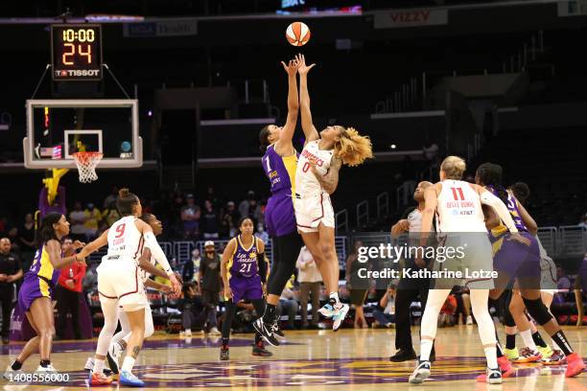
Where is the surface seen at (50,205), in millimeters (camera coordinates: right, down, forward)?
(-5475, 227, 22266)

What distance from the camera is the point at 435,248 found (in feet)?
33.2

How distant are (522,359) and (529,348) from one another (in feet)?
0.65

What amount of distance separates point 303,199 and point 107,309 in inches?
91.1

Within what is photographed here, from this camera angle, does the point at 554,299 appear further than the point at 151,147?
No

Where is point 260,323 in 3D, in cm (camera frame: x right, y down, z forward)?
(-35, 134, 1034)

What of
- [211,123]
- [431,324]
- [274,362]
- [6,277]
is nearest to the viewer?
[431,324]

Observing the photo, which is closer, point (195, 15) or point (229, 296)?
point (229, 296)

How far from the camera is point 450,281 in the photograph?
9.39 m

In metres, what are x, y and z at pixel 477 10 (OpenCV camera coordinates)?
(6.39, -6.46, 34.41)

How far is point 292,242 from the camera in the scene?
33.2ft

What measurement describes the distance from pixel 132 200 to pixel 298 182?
1.75 meters

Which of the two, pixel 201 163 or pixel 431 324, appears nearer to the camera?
pixel 431 324

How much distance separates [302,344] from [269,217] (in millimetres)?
6408

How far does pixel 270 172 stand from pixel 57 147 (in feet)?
32.5

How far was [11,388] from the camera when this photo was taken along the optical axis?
1009cm

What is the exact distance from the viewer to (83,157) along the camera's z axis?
18.7 metres

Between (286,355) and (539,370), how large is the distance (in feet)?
13.9

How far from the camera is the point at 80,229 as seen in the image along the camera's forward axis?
26.9 m

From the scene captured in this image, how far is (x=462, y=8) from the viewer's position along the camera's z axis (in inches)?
1355

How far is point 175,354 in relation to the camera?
48.2ft

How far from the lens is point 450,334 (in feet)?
58.3

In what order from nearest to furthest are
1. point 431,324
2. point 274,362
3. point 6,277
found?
point 431,324 → point 274,362 → point 6,277
